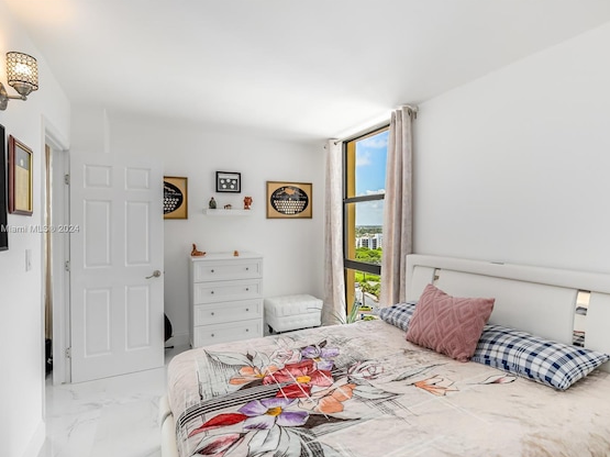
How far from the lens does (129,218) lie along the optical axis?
2.94 m

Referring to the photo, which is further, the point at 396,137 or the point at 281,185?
the point at 281,185

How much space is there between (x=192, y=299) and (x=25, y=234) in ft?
5.77

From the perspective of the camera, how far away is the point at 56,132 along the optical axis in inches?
91.2

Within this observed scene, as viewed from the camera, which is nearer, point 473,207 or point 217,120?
point 473,207

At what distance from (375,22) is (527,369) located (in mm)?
1938

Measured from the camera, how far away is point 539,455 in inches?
44.7

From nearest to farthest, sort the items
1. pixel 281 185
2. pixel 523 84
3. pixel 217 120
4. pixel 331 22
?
pixel 331 22, pixel 523 84, pixel 217 120, pixel 281 185

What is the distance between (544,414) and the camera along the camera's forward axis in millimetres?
1332

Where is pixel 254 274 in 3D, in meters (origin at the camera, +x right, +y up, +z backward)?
(-0.57, -0.51, -3.58)

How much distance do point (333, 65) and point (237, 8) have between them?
804 millimetres

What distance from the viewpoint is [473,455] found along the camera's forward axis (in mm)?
1094

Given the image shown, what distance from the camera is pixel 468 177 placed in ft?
8.43

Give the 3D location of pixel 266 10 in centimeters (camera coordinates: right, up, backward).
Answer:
(-20, 110, -163)

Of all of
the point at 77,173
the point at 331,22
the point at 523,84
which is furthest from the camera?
the point at 77,173

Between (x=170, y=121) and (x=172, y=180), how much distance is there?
63cm

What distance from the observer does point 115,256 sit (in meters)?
2.88

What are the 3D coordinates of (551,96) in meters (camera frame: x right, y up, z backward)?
(1.50, 0.81, -2.07)

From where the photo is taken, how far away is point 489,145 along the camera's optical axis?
2418mm

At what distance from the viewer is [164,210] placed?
3.52 metres

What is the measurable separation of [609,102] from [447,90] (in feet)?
3.54

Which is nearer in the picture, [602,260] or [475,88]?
[602,260]

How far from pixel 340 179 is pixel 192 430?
327cm
